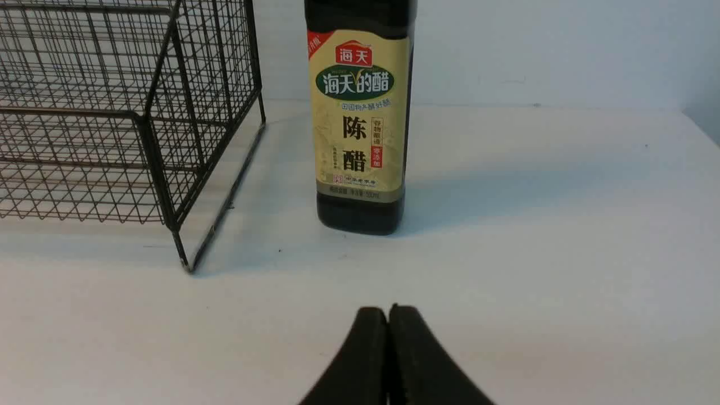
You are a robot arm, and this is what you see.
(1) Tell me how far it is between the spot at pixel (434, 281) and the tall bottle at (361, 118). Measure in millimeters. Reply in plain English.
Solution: Looks like 124 mm.
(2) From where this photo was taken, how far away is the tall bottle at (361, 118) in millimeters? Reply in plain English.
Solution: That's 343 mm.
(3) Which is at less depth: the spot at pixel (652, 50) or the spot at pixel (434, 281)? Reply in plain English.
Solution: The spot at pixel (434, 281) sits closer.
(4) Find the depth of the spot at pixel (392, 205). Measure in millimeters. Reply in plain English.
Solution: Depth: 382 mm.
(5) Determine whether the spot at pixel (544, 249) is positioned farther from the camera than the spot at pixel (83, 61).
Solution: no
